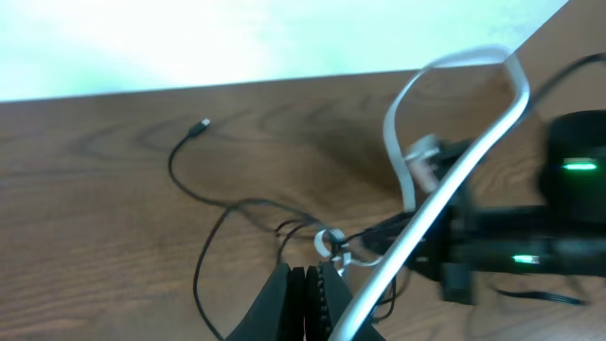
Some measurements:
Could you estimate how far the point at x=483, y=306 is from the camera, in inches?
~21.2in
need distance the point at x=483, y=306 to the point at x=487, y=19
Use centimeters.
~62.5cm
